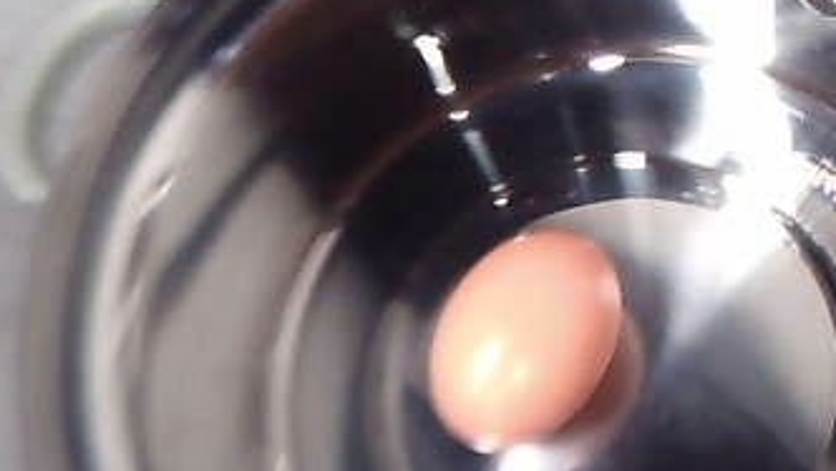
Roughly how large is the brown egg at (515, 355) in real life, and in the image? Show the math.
Real size ≈ 5.8 cm
Opposite edges: (471, 445), (576, 236)
Apparent size = √((576 − 471)² + (445 − 236)²) = 234 px
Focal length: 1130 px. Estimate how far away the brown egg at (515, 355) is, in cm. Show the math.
Depth = focal length × real size / apparent size = 1130 × 5.8 / 234 = 28.0 cm
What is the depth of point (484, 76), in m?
0.316
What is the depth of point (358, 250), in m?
0.329
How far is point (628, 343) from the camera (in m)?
0.333
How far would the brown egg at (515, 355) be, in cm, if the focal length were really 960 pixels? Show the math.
Depth = focal length × real size / apparent size = 960 × 5.8 / 234 = 23.8 cm
